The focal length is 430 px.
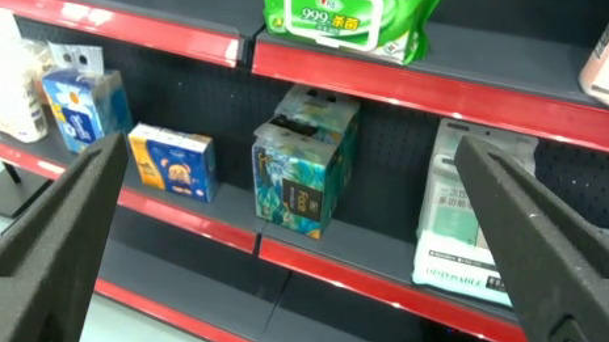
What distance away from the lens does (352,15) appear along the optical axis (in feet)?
1.543

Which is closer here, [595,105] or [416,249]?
[595,105]

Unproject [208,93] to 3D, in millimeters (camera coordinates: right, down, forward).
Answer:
(-207, -167, 913)

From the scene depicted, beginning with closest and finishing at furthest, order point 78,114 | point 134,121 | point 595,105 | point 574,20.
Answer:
1. point 595,105
2. point 574,20
3. point 78,114
4. point 134,121

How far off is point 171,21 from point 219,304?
0.701 meters

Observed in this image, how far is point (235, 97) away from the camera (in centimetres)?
89.4

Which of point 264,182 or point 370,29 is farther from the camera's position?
point 264,182

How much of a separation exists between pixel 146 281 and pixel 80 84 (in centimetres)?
51.5

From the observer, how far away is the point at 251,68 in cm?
53.9

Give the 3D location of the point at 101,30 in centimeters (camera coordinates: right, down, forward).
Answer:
(-28.5, -19.8, 58.1)

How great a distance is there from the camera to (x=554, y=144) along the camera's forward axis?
31.39 inches

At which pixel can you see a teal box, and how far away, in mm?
(301, 160), 677 mm

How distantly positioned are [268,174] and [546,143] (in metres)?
0.492

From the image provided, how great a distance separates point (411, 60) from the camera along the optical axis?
0.502 metres

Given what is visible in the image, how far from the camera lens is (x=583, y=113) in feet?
1.519

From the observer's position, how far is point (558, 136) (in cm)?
47.4

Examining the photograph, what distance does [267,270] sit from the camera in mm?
1112

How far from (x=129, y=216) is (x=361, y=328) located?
684mm
